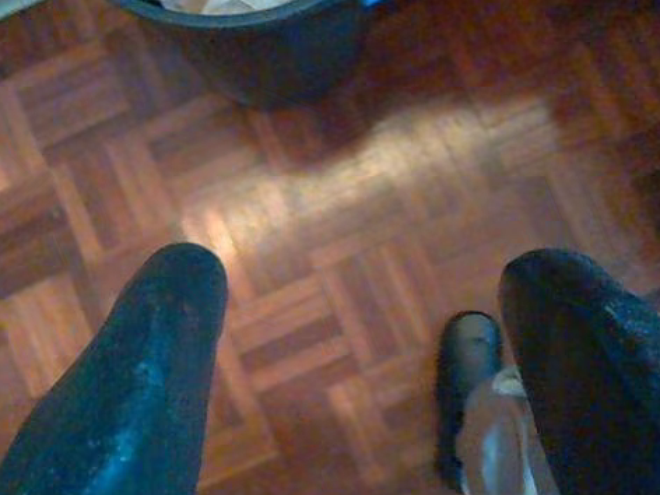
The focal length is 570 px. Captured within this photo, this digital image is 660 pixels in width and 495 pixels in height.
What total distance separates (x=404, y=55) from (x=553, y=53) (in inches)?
6.78

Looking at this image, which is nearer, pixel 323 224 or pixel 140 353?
pixel 140 353

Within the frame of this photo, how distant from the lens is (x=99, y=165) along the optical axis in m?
0.652

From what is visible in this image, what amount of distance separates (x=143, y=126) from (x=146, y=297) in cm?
62.6

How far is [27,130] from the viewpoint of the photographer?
0.656 m

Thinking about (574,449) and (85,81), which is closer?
(574,449)

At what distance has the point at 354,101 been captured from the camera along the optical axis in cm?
65.2

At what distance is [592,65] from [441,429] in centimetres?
45.1

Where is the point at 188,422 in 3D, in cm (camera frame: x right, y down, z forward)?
(-1.8, 2.3, 7.2)

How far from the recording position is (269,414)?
634 mm

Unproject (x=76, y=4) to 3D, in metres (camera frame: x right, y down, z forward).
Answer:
(-0.302, -0.288, 0.660)

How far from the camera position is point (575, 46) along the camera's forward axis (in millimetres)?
655

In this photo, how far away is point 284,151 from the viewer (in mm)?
650

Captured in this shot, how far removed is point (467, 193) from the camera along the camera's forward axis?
64.6cm

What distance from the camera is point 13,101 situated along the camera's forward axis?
25.87 inches

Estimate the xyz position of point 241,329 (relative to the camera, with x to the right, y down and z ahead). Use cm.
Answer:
(-10.2, 9.3, 64.0)

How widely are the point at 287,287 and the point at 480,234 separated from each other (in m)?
0.227

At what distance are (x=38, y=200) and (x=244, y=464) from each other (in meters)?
0.385

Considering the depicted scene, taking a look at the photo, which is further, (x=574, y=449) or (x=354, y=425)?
(x=354, y=425)

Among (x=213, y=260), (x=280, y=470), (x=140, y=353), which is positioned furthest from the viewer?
(x=280, y=470)

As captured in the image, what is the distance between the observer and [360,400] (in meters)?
0.633

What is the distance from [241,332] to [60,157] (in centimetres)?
29.4

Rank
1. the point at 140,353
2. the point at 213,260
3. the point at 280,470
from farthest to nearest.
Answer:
the point at 280,470 → the point at 213,260 → the point at 140,353
